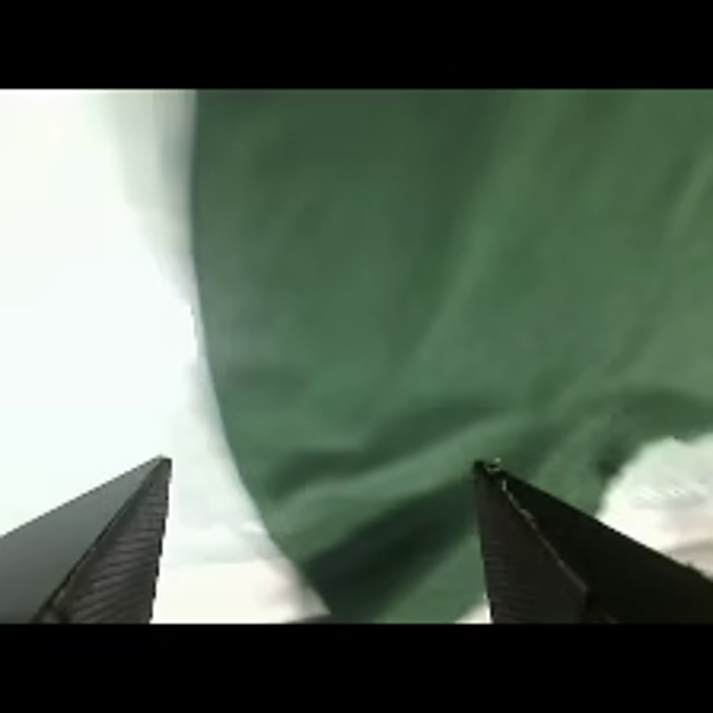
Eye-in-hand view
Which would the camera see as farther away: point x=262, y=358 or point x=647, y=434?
point x=647, y=434
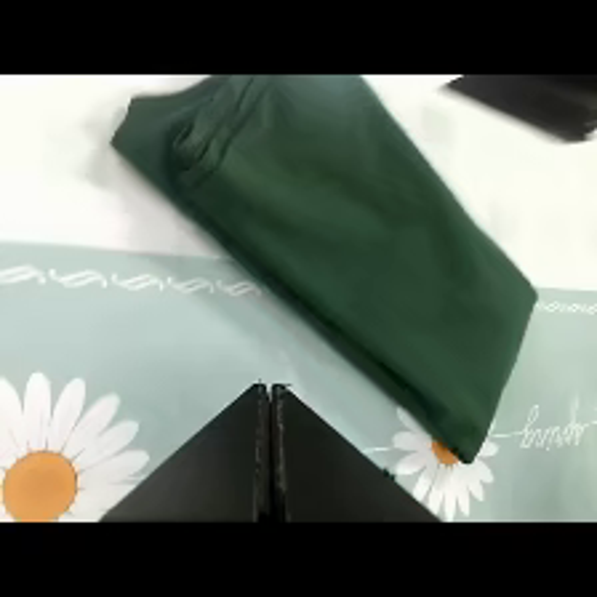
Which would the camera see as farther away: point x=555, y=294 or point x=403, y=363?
point x=555, y=294
